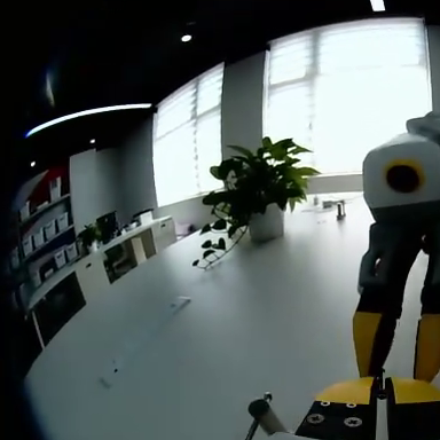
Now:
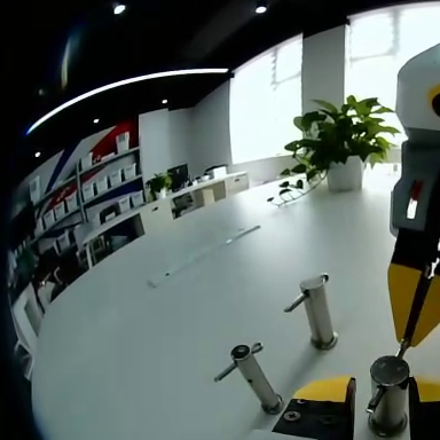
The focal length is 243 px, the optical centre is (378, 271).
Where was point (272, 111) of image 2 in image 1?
[192, 148]
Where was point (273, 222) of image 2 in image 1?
[203, 290]
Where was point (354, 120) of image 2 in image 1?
[270, 163]
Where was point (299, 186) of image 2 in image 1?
[221, 246]
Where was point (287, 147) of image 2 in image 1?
[205, 199]
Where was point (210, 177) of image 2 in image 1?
[137, 224]
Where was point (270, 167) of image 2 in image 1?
[194, 209]
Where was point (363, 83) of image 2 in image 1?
[280, 111]
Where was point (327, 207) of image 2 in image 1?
[253, 262]
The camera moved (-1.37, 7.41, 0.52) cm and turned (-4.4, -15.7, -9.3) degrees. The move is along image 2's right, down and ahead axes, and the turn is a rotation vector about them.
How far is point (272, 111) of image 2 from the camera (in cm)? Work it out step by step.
Match in image 1: (192, 148)
Lens distortion: too large to triangulate
Estimated depth ~ 258.5 cm
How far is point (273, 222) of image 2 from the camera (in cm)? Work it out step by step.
Match in image 1: (203, 290)
Lens distortion: too large to triangulate
Estimated depth ~ 53.5 cm
